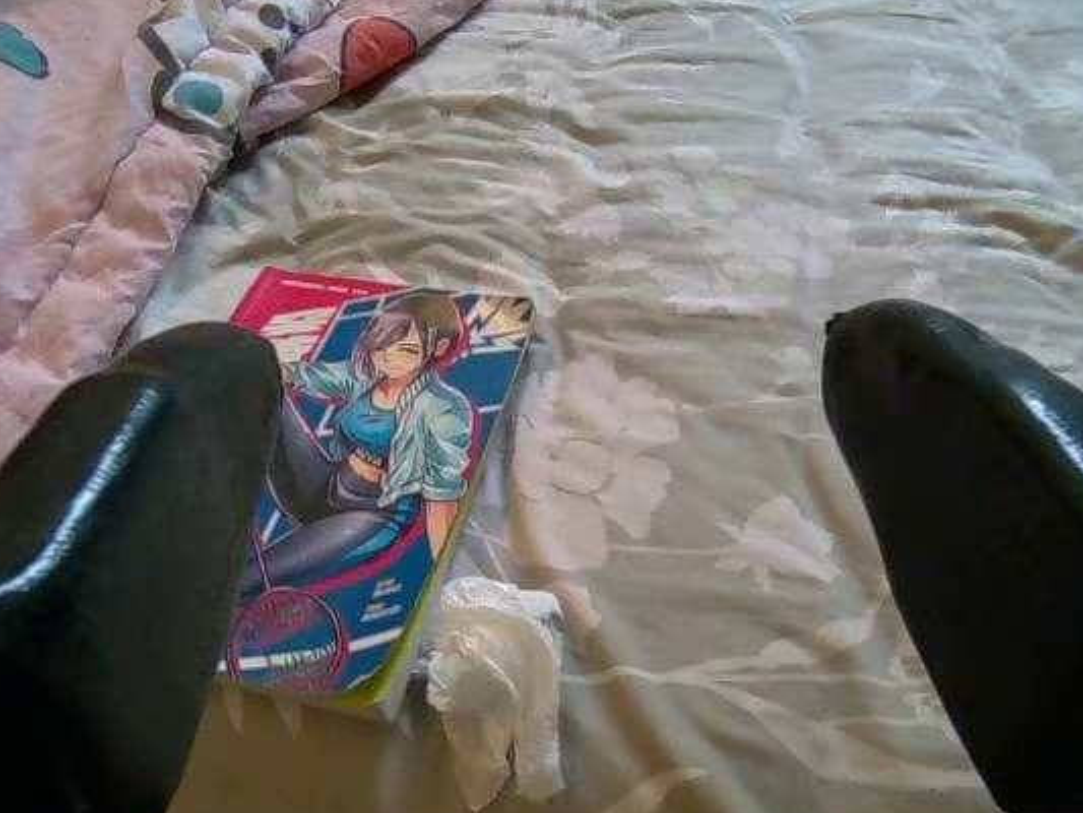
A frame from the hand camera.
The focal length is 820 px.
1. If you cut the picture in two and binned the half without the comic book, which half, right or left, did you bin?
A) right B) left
A) right
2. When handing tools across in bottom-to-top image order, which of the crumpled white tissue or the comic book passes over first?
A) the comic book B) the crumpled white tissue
B) the crumpled white tissue
